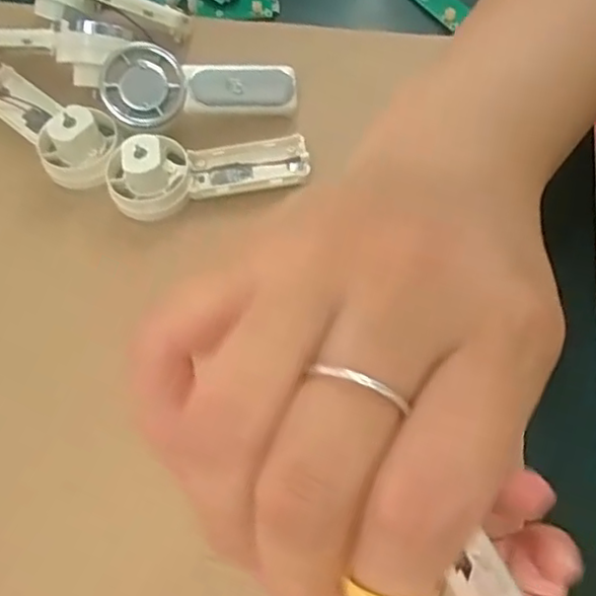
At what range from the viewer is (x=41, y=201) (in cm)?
32.7

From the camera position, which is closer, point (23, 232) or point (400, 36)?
point (23, 232)

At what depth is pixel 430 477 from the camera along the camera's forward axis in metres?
0.104

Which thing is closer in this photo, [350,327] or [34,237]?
[350,327]

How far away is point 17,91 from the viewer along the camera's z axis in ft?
1.135

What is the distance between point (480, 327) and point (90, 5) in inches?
12.74

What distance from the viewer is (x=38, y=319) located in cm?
29.2

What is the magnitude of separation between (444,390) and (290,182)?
0.213m

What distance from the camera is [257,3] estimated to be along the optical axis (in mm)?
375

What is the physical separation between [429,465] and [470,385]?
0.016 metres

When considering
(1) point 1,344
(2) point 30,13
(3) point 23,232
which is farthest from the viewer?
(2) point 30,13

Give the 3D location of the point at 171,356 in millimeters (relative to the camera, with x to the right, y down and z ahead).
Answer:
(-25, 11, 128)

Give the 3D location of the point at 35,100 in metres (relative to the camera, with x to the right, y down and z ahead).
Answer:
(-0.135, -0.101, 0.341)

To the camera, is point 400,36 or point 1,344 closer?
point 1,344

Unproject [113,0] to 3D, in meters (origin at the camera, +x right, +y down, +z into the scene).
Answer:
(-0.098, -0.158, 0.352)

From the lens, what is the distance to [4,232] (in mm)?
331

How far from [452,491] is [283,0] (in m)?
0.348

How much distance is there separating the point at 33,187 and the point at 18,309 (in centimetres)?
7.2

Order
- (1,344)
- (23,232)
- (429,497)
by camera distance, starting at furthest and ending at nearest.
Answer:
(23,232) > (1,344) > (429,497)

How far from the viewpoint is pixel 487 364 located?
0.112 m

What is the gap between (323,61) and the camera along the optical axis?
0.355 m

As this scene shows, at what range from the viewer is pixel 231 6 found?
14.89 inches
